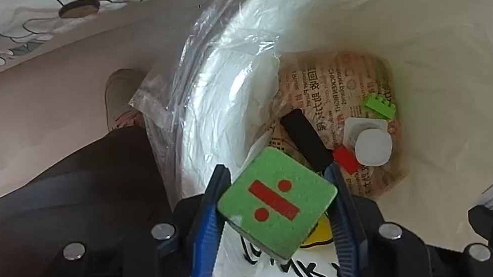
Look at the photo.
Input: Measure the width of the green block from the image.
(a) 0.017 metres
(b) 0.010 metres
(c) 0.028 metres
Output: (c)
